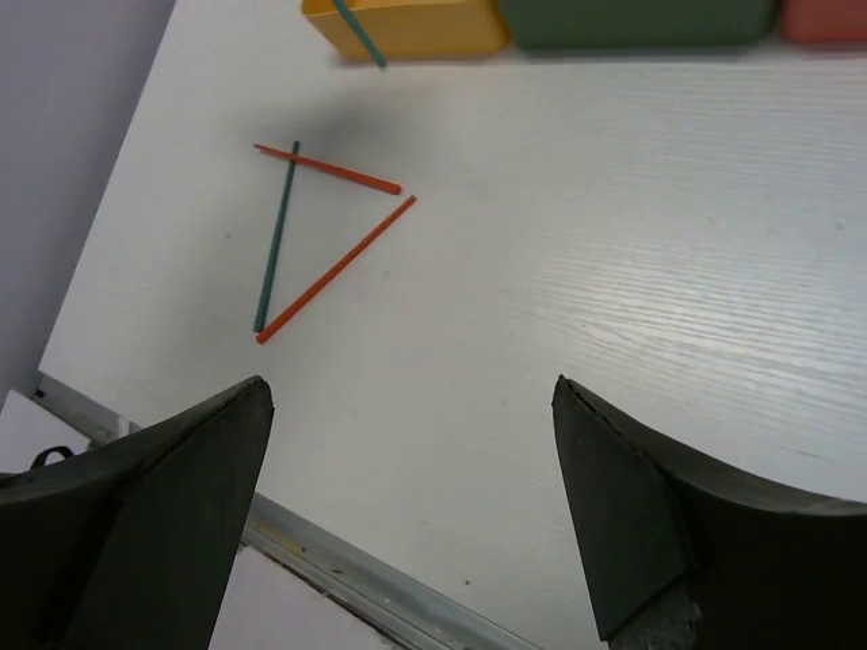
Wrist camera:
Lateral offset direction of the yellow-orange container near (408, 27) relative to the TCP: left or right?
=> left
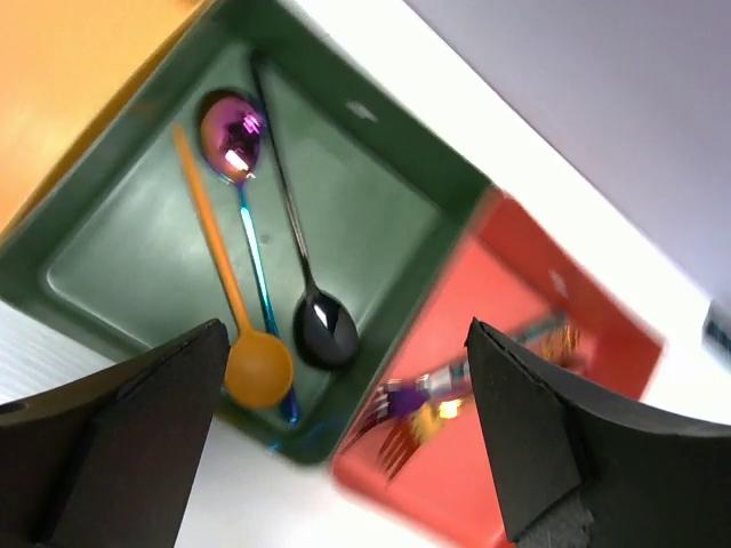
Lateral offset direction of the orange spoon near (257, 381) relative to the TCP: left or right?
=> left
